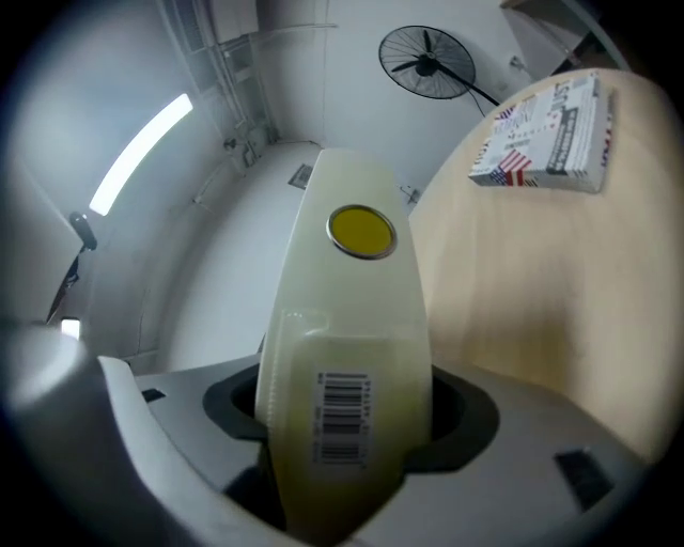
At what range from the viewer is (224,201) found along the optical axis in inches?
78.87

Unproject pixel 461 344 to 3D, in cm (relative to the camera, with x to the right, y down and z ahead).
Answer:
(17.3, 10.6, 20.0)

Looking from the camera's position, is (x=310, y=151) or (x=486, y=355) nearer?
(x=486, y=355)

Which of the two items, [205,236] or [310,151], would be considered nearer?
[205,236]

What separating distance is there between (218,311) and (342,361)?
2349 millimetres

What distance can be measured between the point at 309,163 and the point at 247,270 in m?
1.856

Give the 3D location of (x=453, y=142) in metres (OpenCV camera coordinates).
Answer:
(1.273, -1.545, 1.371)

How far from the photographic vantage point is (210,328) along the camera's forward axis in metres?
1.678

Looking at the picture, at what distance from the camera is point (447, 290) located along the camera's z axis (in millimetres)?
294

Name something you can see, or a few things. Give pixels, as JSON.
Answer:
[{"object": "barcode sticker", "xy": [343, 418]}]

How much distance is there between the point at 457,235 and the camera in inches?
12.71

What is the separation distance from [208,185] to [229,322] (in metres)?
1.804

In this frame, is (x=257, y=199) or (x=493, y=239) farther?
(x=257, y=199)

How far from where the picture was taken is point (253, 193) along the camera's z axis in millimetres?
2057

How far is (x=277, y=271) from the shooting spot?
1889 mm

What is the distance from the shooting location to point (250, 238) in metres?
1.935

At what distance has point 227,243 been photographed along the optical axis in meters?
1.896

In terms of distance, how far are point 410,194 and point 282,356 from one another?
8.790 feet
